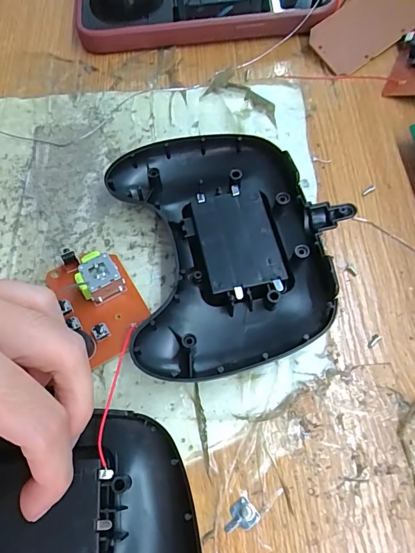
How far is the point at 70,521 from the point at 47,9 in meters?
0.329

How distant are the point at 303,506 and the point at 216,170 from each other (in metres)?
0.163

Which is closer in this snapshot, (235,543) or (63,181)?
(235,543)

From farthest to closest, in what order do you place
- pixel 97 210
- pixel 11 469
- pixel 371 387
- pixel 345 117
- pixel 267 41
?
pixel 267 41, pixel 345 117, pixel 97 210, pixel 371 387, pixel 11 469

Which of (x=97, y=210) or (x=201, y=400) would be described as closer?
(x=201, y=400)

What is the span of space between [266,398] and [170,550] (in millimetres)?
70

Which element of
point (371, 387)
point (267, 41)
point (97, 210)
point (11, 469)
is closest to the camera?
point (11, 469)

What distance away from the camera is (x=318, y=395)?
6.67 inches

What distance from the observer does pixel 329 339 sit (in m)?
0.179

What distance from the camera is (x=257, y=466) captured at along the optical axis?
0.512 feet

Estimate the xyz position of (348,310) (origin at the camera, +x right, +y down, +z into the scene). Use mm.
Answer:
(65, 17, 187)

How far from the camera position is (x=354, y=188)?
0.220m

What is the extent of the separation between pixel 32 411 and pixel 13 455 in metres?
0.053

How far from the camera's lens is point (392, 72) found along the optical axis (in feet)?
0.839

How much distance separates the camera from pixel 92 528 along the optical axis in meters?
0.133

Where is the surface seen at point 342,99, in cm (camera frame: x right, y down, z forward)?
(8.0, -10.4, 24.8)

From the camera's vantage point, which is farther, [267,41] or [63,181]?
[267,41]

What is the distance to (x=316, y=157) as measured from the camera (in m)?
0.228

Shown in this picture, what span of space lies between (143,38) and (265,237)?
0.545ft

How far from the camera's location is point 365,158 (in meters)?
0.228

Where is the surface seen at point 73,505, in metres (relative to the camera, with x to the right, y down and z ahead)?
(-0.050, 0.086, 0.137)

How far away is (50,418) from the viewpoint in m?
0.112

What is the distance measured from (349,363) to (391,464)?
43 millimetres
